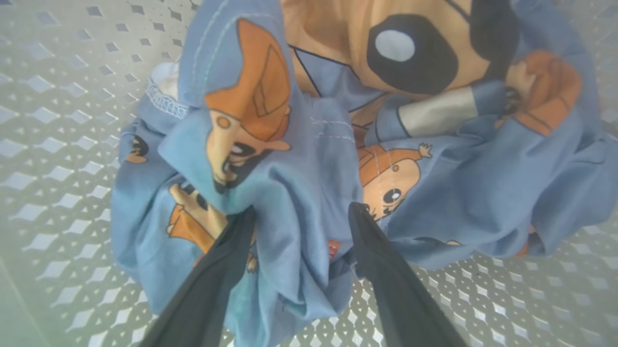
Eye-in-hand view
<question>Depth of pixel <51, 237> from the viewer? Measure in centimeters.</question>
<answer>10.8</answer>
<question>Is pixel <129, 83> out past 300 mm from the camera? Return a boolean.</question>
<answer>false</answer>
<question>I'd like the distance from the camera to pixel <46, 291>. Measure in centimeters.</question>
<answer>10.3</answer>
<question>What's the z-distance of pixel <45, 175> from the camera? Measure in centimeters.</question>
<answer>10.7</answer>
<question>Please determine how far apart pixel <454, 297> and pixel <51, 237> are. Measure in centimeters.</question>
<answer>22.7</answer>
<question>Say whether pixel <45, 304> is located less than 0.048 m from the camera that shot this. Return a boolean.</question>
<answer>false</answer>
